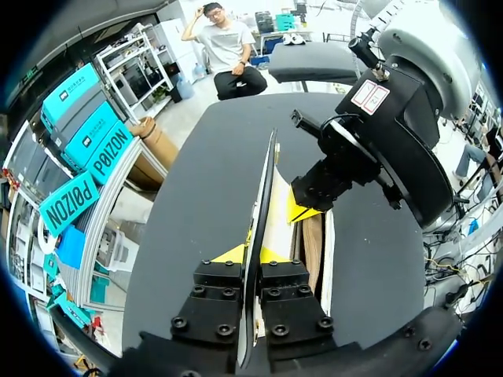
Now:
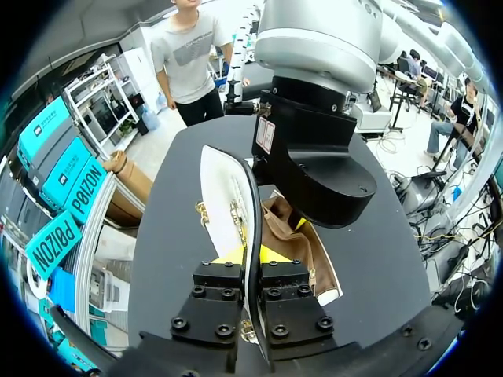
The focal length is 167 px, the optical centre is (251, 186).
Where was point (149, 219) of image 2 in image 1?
[168, 189]
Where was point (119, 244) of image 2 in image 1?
[136, 207]
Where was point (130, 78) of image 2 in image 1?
[166, 47]
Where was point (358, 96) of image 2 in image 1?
hidden
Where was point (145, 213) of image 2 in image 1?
[165, 182]
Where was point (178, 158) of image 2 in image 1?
[207, 131]
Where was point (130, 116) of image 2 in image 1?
[164, 83]
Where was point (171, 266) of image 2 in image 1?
[181, 239]
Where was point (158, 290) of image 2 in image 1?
[164, 261]
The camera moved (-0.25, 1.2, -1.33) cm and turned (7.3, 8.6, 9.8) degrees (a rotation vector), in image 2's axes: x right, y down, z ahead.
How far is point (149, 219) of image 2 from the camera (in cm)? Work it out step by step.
Match in image 1: (168, 189)
Lens distortion: too large to triangulate
Depth ≈ 40.7 cm
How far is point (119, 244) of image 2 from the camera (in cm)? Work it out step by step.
Match in image 1: (136, 207)
Lens distortion: too large to triangulate
Depth ≈ 89.5 cm
